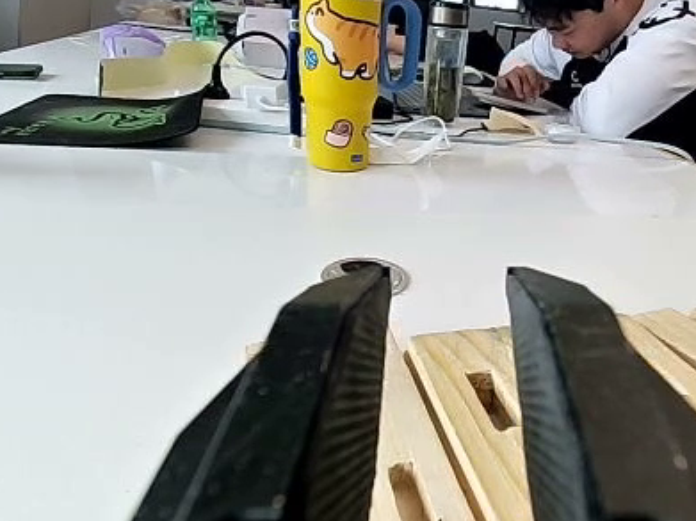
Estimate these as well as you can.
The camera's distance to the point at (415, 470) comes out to 8 inches.
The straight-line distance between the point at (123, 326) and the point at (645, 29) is 37 inches.
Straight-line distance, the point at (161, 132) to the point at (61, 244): 12 inches.
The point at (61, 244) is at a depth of 16 inches.
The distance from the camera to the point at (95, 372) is 11 inches.
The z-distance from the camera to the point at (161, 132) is 27 inches.
